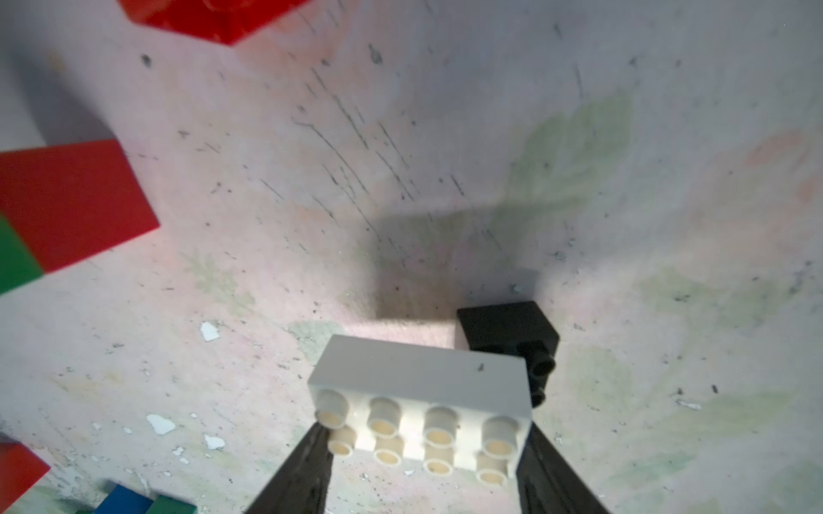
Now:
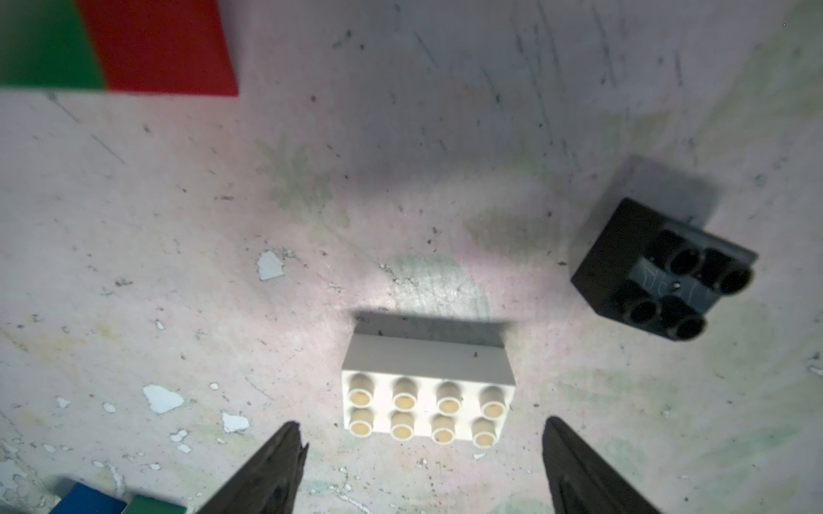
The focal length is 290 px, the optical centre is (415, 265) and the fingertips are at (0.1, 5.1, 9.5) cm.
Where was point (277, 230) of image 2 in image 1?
[207, 307]
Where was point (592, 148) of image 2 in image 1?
[412, 242]
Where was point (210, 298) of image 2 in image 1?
[175, 354]
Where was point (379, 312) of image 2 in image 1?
[294, 362]
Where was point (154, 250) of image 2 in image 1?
[132, 323]
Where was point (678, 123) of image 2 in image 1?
[472, 220]
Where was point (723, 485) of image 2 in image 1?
[643, 504]
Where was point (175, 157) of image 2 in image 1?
[131, 265]
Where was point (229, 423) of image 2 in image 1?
[210, 442]
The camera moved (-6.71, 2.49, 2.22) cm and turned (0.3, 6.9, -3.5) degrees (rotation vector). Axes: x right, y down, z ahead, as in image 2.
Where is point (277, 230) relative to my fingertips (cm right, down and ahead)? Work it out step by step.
Match in image 1: (207, 307)
Lens distortion: small
Corrected for the turn = (207, 307) rotated by (-0.3, -6.9, 3.5) degrees = (146, 298)
Parallax in x = 146 - 277 = -131 px
Pixels from centre = 146 - 415 = -269 px
Depth = (focal length * move right - pixels from centre * move ahead) / parallax = (290 * (-6.71) - (-269) * 2.22) / (-131) = (-1945.9 - (-597.18)) / (-131) = -1348.72 / (-131) = 10.3 cm
Right of the camera = (x - centre x) * depth / focal length = (277 - 415) * 10.3 / 290 = -4.9 cm
Down from the camera = (y - centre y) * depth / focal length = (230 - 265) * 10.3 / 290 = -1.2 cm
From the fingertips = (right, down, depth) - fingertips = (-4.9, -1.2, 10.3) - (0.1, 5.1, 9.5) = (-5.0, -6.3, 0.8) cm
If I closed now, would that point be between the fingertips? no
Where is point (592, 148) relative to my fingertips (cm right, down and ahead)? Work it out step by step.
Match in image 1: (412, 242)
Lens distortion: small
Corrected for the turn = (412, 242) rotated by (-0.3, -6.9, 3.5) degrees = (378, 242)
Parallax in x = 378 - 592 = -214 px
Pixels from centre = 378 - 415 = -37 px
Depth = (focal length * move right - pixels from centre * move ahead) / parallax = (290 * (-6.71) - (-37) * 2.22) / (-214) = (-1945.9 - (-82.14)) / (-214) = -1863.76 / (-214) = 8.7 cm
Right of the camera: about 5.3 cm
Down from the camera: about -3.3 cm
From the fingertips = (right, down, depth) - fingertips = (5.3, -3.3, 8.7) - (0.1, 5.1, 9.5) = (5.2, -8.4, -0.8) cm
If I closed now, would that point be between the fingertips? no
